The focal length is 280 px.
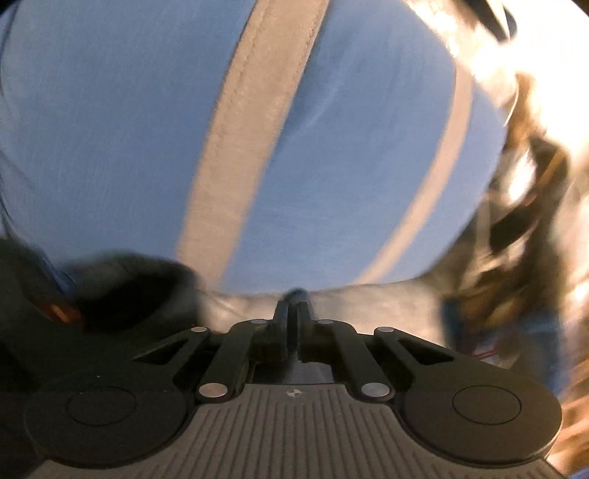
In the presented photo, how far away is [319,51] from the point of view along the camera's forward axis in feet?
0.48

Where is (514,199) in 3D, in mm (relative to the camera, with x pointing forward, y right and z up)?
(355, 384, 79)

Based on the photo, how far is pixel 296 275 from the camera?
274 mm

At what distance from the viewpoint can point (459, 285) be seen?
0.41 metres

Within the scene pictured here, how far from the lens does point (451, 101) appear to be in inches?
8.51

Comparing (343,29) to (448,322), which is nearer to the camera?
(343,29)

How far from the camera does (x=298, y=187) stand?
0.21 metres

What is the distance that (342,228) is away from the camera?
0.837 feet

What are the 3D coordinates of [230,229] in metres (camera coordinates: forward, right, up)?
(0.205, -0.047, 0.012)

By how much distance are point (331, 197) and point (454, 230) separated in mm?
259

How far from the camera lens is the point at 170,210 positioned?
17.5cm

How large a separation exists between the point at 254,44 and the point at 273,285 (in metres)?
0.21

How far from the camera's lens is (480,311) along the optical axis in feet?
1.26

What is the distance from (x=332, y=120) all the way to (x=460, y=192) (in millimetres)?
230

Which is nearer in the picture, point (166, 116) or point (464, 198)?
point (166, 116)

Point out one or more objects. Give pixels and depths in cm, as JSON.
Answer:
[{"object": "blue pillow", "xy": [331, 147], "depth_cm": 19.5}]

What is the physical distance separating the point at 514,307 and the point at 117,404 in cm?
54.5

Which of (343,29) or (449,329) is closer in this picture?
(343,29)
